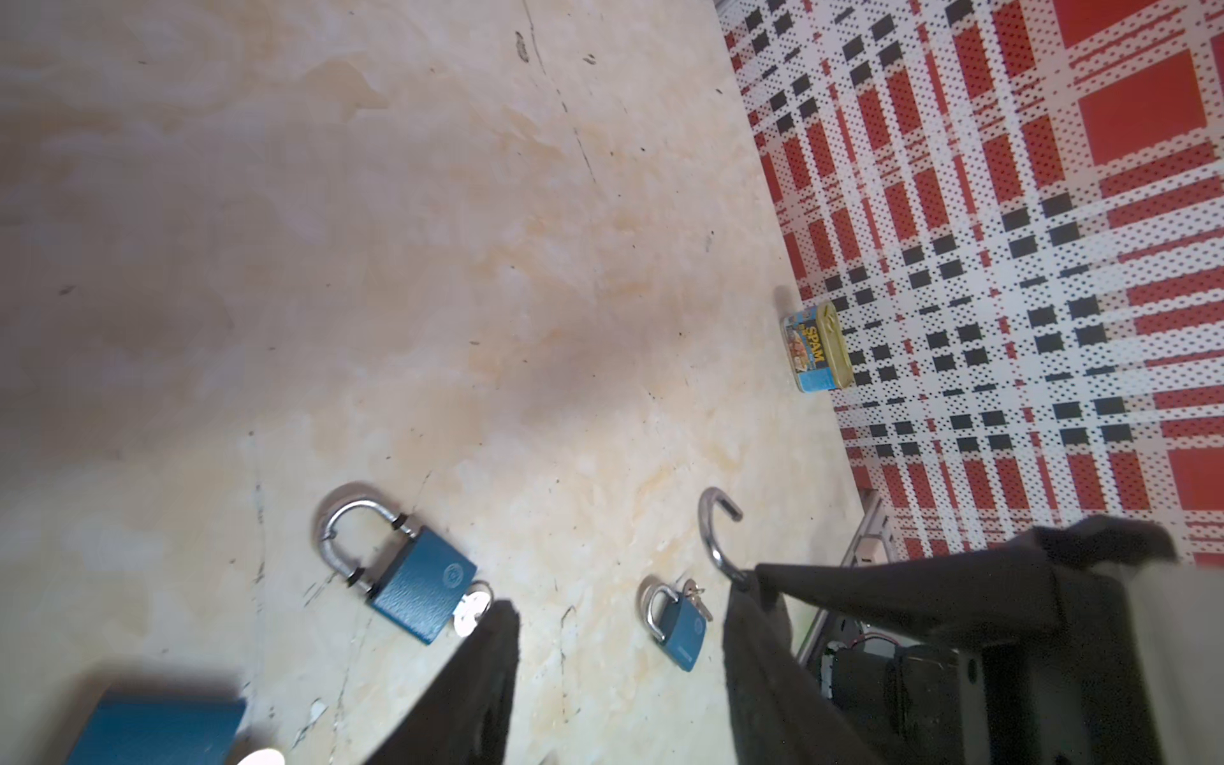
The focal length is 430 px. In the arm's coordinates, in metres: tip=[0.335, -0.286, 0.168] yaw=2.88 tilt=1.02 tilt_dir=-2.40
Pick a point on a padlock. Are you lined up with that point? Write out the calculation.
Padlock: at (418, 591)
Spot straight below the gripper: (407, 584)
Gap right in the picture ≈ 0.005 m
Gap up in the picture ≈ -0.004 m
Picture right, in the arm's axes = (cos(yaw), sin(yaw)) = (cos(2.88), sin(2.88)) = (-0.966, 0.259)
Picture up, in the arm's axes = (-sin(yaw), cos(yaw)) = (-0.259, -0.966)
Move = gap right × picture right + gap up × picture up = 0.005 × (-0.966, 0.259) + (-0.004) × (-0.259, -0.966) = (-0.004, 0.005) m
Target = tip + move = (0.335, -0.286) + (-0.004, 0.005) = (0.331, -0.281) m
Length of the move = √((-0.004)² + 0.005²) = 0.006 m
Lined up (within 0.02 m)? 0.006 < 0.02, so yes
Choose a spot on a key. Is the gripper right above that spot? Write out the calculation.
Key: at (695, 591)
Spot straight below the gripper: (407, 584)
Gap right in the picture ≈ 0.226 m
Gap up in the picture ≈ -0.019 m
Picture right, in the arm's axes = (cos(yaw), sin(yaw)) = (cos(2.88), sin(2.88)) = (-0.966, 0.259)
Picture up, in the arm's axes = (-sin(yaw), cos(yaw)) = (-0.259, -0.966)
Move = gap right × picture right + gap up × picture up = 0.226 × (-0.966, 0.259) + (-0.019) × (-0.259, -0.966) = (-0.213, 0.077) m
Target = tip + move = (0.335, -0.286) + (-0.213, 0.077) = (0.122, -0.209) m
Length of the move = √((-0.213)² + 0.077²) = 0.226 m
Lined up (within 0.02 m)? 0.226 ≥ 0.02, so no
